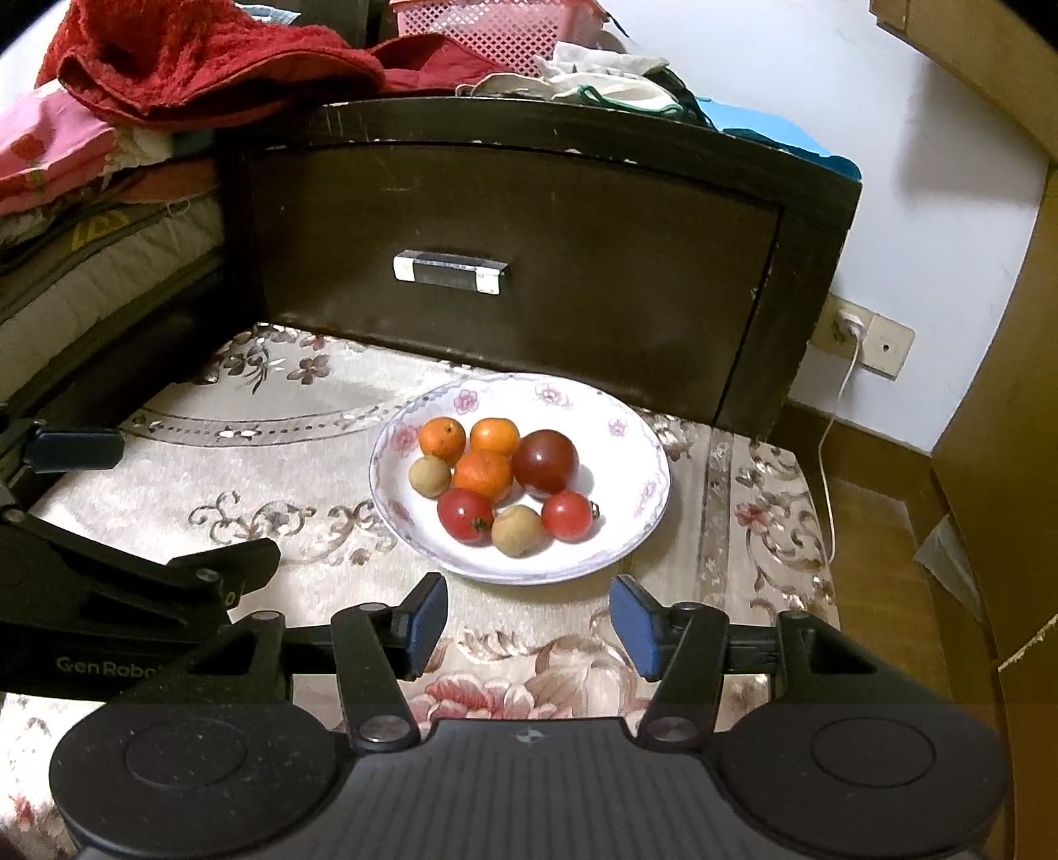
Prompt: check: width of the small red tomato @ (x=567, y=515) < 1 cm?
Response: no

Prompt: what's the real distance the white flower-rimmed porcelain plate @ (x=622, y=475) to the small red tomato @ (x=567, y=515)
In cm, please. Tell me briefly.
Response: ~6.1 cm

